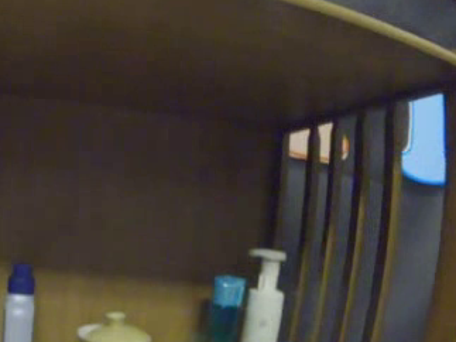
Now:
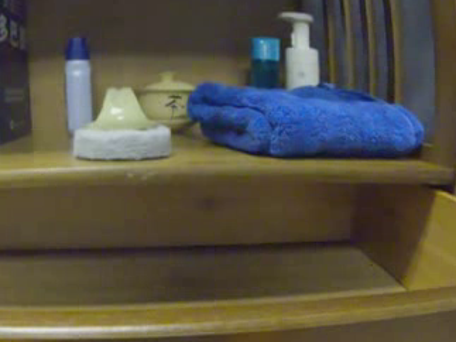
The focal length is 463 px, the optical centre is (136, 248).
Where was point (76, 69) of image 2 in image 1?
[18, 307]
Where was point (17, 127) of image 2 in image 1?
out of view
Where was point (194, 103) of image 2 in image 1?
out of view
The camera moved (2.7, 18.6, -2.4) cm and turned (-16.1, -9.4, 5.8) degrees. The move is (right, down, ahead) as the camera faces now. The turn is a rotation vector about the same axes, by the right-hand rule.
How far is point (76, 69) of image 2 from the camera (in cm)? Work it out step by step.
Same point in image 1: (18, 307)
Lens distortion: too large to triangulate
Estimated depth ≈ 51.1 cm
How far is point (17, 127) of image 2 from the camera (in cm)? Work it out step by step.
Same point in image 1: out of view, so can't triangulate
Estimated depth ≈ 55.8 cm
